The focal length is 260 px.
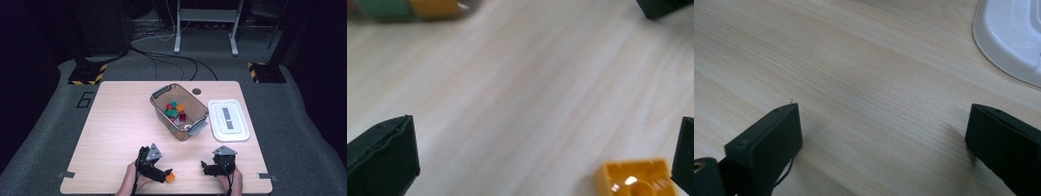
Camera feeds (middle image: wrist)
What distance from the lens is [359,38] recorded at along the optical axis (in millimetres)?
195

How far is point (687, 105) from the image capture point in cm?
16.8

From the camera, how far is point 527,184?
5.61 inches

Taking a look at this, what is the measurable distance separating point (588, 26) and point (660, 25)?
0.056m

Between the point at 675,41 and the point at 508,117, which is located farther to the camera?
the point at 675,41

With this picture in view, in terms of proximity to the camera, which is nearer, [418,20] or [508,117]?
[508,117]

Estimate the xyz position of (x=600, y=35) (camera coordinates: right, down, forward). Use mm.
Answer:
(60, -47, 198)

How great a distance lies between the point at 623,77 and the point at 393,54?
0.530ft

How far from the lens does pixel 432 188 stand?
5.55 inches

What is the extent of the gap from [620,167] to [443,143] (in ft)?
0.323

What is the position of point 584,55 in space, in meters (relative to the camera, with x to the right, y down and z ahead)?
(0.046, -0.030, 0.188)

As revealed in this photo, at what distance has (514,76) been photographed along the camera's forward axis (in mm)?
179

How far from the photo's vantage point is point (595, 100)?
0.170 meters

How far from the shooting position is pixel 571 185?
142 millimetres

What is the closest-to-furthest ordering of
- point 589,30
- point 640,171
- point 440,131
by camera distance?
point 640,171 → point 440,131 → point 589,30

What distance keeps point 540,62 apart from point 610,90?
0.051m

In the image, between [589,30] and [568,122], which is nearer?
[568,122]

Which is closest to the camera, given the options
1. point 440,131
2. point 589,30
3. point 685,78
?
point 440,131

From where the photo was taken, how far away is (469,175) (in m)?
0.144

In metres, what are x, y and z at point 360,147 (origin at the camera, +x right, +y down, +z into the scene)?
(-0.043, 0.013, 0.069)

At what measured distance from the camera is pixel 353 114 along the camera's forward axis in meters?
0.163

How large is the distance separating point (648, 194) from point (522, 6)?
0.161 meters

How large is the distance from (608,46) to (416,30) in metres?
0.144
